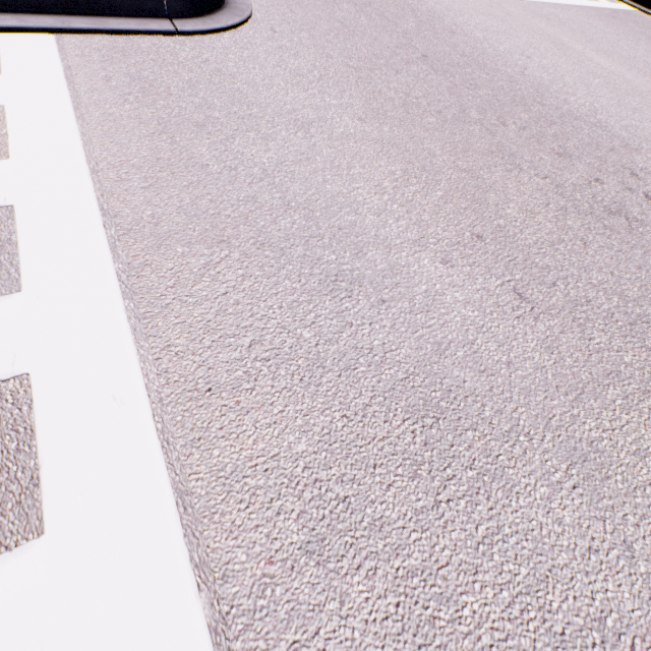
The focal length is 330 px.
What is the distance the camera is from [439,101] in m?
4.52

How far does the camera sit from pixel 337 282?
8.08ft

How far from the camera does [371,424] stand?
1.92 meters

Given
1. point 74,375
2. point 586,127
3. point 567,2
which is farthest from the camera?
point 567,2

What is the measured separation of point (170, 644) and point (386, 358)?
171 cm

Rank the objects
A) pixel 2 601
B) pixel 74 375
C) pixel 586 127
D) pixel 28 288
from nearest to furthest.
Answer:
1. pixel 2 601
2. pixel 74 375
3. pixel 28 288
4. pixel 586 127

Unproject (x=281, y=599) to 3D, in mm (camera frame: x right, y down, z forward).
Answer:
(-195, 1209, 1436)

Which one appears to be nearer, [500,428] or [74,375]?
[74,375]

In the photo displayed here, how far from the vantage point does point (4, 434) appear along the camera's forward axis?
1.59 m

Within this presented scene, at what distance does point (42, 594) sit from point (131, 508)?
396 mm

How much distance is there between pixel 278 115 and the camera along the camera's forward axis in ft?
11.8

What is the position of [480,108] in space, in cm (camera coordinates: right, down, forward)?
(220, -308, 462)

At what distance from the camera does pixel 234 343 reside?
205cm

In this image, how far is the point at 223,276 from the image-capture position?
232cm

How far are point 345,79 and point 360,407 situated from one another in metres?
4.50

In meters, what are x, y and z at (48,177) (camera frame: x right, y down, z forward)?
(-2.16, -1.15, 2.54)

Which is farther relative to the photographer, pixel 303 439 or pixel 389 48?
pixel 389 48

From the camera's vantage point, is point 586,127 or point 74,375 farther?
point 586,127

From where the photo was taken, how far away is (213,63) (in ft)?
13.1

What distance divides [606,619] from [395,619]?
108 centimetres

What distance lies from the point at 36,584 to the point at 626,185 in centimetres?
635

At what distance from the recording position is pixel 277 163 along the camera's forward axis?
3.13 meters

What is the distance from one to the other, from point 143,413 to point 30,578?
740 millimetres
